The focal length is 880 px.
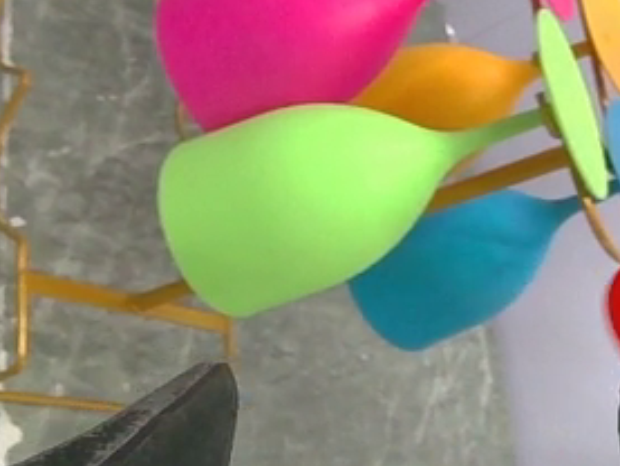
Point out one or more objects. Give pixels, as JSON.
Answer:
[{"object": "golden wire wine glass rack", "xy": [7, 66]}]

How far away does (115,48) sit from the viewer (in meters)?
0.646

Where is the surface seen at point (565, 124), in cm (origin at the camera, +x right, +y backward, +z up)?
(9.3, -31.3, 4.0)

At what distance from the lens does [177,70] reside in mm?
392

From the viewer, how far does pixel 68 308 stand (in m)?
0.547

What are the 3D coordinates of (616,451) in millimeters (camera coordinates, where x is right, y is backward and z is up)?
(327, -892, -233)

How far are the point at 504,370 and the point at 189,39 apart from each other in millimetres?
684

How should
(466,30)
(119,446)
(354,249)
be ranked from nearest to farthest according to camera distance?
(119,446)
(354,249)
(466,30)

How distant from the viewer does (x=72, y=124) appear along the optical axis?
593mm

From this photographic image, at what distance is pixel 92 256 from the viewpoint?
572mm

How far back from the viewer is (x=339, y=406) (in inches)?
28.20

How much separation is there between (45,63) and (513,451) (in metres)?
0.619

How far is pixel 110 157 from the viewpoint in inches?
23.99

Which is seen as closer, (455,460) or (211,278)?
(211,278)

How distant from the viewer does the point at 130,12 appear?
66.9 centimetres

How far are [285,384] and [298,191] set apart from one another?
14.02 inches

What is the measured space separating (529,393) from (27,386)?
24.39 inches

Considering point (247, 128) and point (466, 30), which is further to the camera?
point (466, 30)
